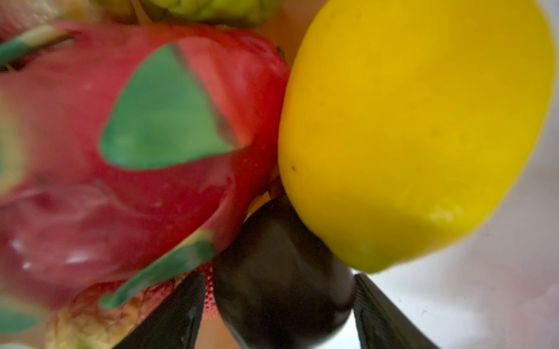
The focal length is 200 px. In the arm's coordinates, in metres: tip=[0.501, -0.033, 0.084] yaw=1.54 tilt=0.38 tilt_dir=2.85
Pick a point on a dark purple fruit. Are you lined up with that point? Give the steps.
Dark purple fruit: at (281, 272)
Spot straight below the gripper: (277, 287)
Error right in the picture ≈ -0.001 m
Error up in the picture ≈ 0.024 m
Picture right, in the arm's axes = (cos(yaw), sin(yaw)) = (cos(1.54), sin(1.54)) = (0.031, 1.000)
Picture up, in the arm's axes = (-sin(yaw), cos(yaw)) = (-1.000, 0.031)
Move = error right × picture right + error up × picture up = -0.001 × (0.031, 1.000) + 0.024 × (-1.000, 0.031) = (-0.024, 0.000) m
New position = tip + move = (0.501, -0.033) + (-0.024, 0.000) = (0.477, -0.033) m
Length of the move = √((-0.024)² + 0.000²) = 0.024 m
Lined up (within 0.02 m)? 0.024 ≥ 0.02, so no
